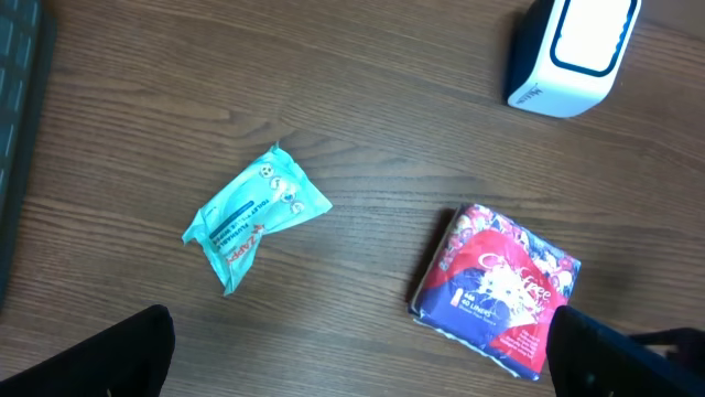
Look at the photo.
The camera depth at the spot at pixel (531,90) is 36.5 cm.
The camera depth at the spot at pixel (290,178) is 33.2 cm.
The camera depth at the spot at pixel (97,203) is 32.7 cm.
The camera depth at the spot at pixel (626,160) is 43.0 cm.
The camera depth at the spot at pixel (71,260) is 32.0 cm.
The camera depth at the spot at pixel (20,234) is 31.5 cm.
